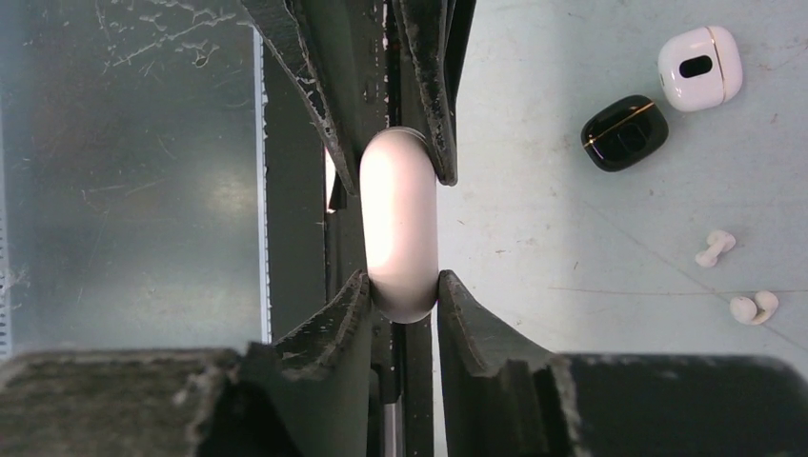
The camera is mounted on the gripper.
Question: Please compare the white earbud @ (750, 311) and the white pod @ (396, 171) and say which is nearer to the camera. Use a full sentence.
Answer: Between the white earbud @ (750, 311) and the white pod @ (396, 171), the one that comes first in depth is the white pod.

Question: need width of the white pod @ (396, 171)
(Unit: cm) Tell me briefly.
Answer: Width-wise, the white pod @ (396, 171) comes in at 2.4cm.

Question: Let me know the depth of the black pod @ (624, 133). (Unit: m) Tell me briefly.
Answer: The black pod @ (624, 133) lies at roughly 0.282m from the camera.

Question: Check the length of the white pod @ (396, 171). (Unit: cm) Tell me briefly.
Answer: Lengthwise, the white pod @ (396, 171) comes in at around 6.5cm.

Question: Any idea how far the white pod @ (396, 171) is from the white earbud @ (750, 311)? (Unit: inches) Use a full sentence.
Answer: As the crow flies, the white pod @ (396, 171) to the white earbud @ (750, 311) is 11.3in.

